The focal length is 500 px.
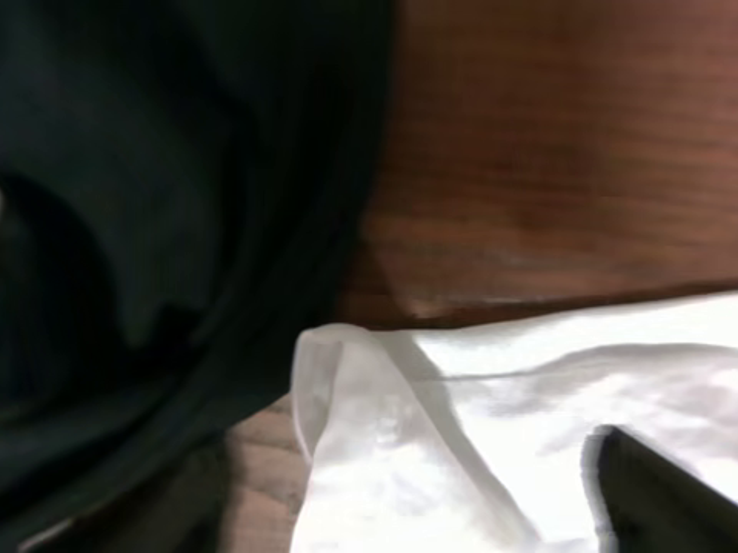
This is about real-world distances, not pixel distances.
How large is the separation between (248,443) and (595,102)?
141mm

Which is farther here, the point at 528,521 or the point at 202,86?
the point at 528,521

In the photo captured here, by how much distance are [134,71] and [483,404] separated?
0.12m

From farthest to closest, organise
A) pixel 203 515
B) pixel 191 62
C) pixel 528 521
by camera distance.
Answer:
pixel 528 521 → pixel 191 62 → pixel 203 515

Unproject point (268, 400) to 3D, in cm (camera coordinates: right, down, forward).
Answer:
(-2.7, 3.3, 13.7)

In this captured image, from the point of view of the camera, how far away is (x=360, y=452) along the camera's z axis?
140 millimetres

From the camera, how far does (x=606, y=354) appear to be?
0.14 meters

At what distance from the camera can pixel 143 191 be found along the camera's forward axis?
0.12 metres

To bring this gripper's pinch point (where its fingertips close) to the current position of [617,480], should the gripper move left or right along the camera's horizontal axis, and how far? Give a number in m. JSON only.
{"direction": "right", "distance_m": 0.037}

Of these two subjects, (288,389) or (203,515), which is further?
(288,389)

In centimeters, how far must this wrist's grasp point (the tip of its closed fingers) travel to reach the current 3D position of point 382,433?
4.6

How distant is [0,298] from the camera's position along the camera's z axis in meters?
0.12

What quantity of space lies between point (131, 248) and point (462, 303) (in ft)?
0.29

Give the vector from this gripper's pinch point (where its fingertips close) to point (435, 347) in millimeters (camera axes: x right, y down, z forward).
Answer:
(11, -13, 48)

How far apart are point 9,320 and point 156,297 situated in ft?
0.10

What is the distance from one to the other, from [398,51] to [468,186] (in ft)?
0.13

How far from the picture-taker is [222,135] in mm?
124

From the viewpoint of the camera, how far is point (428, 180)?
0.14 meters

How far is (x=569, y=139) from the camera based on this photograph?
5.11 inches

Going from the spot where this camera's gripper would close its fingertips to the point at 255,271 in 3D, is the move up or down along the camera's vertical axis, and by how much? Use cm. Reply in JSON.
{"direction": "up", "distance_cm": 3.5}

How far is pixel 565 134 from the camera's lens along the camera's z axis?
130 mm

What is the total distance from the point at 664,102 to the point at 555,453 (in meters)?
0.10

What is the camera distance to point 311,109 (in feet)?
0.41

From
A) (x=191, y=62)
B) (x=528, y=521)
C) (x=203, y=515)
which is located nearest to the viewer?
(x=203, y=515)

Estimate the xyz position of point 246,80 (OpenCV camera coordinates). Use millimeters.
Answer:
(-30, -48, 126)

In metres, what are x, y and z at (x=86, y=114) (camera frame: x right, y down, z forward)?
(-0.061, -0.035, 0.114)
